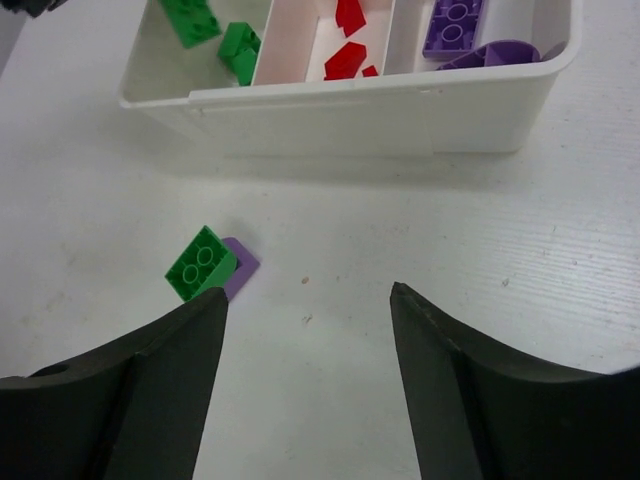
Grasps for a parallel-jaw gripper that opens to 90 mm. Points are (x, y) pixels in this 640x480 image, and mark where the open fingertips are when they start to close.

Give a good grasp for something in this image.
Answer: [[196, 315], [253, 232]]

